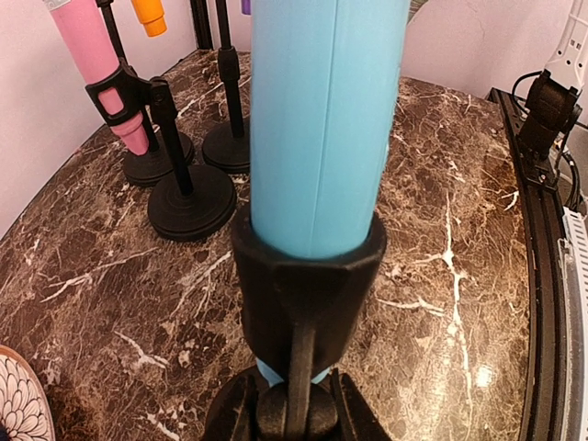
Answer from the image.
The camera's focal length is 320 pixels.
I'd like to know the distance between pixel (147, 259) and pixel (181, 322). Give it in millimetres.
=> 88 millimetres
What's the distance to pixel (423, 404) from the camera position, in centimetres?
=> 22.6 centimetres
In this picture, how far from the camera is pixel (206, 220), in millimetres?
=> 338 millimetres
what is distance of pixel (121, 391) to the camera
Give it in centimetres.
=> 23.9 centimetres
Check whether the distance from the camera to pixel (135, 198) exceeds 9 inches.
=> yes
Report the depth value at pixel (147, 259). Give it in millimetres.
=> 327 millimetres
